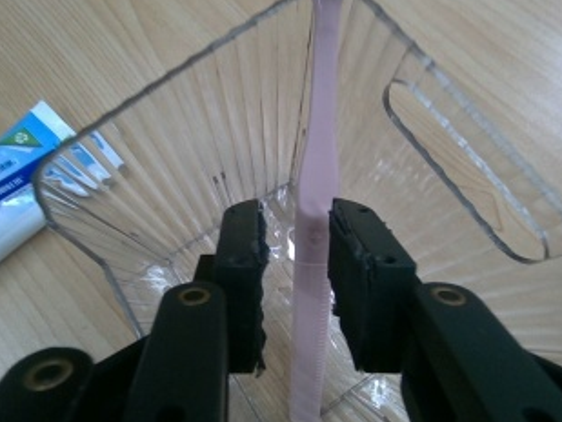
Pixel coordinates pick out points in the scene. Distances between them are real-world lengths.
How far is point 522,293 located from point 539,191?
54 millimetres

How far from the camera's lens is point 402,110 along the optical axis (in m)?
0.218

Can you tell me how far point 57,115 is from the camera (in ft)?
0.659

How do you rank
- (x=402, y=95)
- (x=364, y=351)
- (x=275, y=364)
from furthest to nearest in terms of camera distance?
1. (x=402, y=95)
2. (x=275, y=364)
3. (x=364, y=351)

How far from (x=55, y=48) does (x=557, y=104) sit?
286mm

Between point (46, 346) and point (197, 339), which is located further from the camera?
point (46, 346)

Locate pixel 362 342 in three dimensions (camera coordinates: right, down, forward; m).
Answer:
(0.016, 0.026, 0.079)

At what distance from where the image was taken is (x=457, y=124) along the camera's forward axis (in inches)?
8.55

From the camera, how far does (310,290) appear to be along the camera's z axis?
3.87 inches

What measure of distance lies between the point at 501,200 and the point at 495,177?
0.51 inches

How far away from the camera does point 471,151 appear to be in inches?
8.36

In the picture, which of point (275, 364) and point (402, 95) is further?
point (402, 95)

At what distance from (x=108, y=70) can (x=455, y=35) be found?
202mm

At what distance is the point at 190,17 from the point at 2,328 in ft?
0.639

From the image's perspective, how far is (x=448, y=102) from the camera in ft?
0.724

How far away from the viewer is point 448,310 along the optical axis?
0.219 ft

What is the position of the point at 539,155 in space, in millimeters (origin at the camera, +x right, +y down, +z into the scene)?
(135, -29, 212)

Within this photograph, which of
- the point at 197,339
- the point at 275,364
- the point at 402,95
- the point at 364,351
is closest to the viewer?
the point at 197,339

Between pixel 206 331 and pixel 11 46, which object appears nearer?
pixel 206 331

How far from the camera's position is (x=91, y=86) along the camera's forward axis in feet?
0.712

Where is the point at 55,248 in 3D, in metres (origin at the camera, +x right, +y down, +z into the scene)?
(-0.112, 0.018, 0.189)

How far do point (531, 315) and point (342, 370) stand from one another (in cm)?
9.2

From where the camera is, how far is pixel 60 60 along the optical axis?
222 mm
